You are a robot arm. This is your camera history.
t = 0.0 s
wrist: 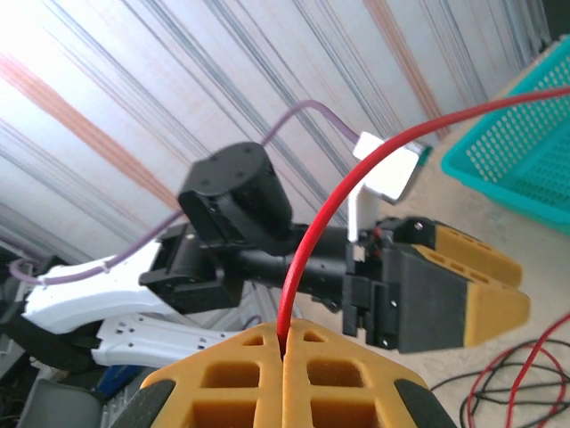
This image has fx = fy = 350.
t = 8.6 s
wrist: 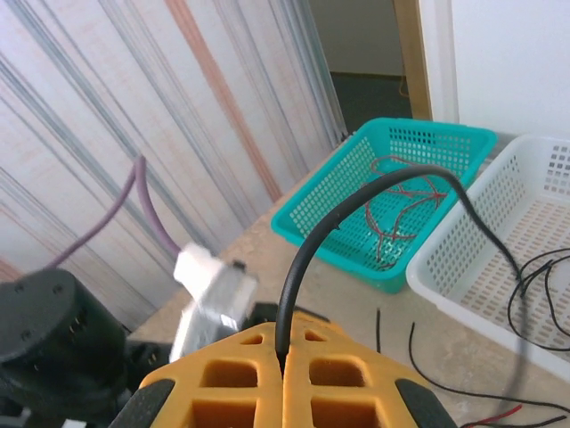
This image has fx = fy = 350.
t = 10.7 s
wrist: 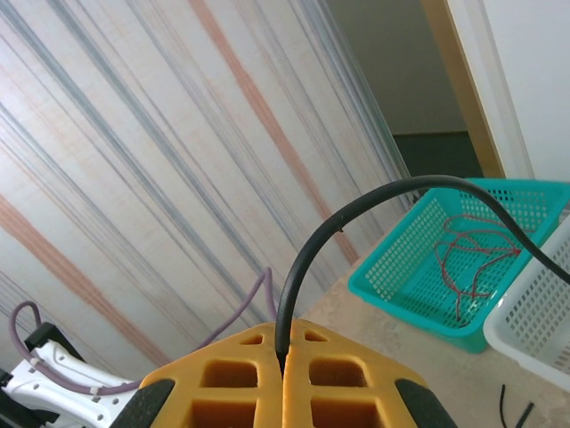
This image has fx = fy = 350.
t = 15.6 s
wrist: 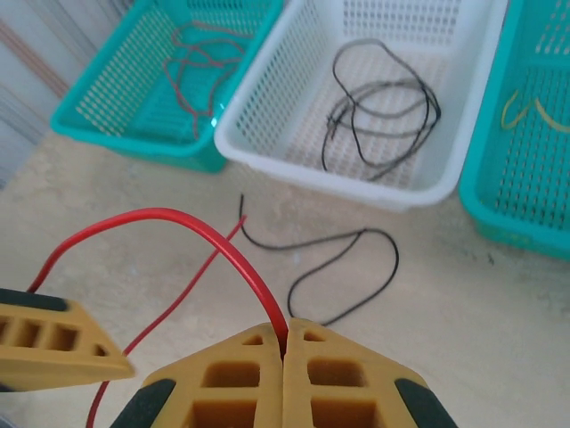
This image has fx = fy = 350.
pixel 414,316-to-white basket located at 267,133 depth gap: 4.1 inches.
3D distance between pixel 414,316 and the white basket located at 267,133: 11.3 inches.
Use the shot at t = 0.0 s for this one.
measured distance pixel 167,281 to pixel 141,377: 28.4 inches.
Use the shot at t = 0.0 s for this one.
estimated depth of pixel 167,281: 11.5 inches.
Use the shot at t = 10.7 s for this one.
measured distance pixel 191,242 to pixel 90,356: 12.1 inches.
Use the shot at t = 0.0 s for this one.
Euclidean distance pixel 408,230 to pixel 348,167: 20.3 inches.
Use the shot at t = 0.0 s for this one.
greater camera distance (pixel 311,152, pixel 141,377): Pixel 141,377.
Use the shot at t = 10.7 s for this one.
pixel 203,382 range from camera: 2.6 inches.
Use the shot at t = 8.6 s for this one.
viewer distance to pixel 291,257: 27.7 inches.
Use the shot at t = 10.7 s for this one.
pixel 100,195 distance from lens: 26.9 inches.
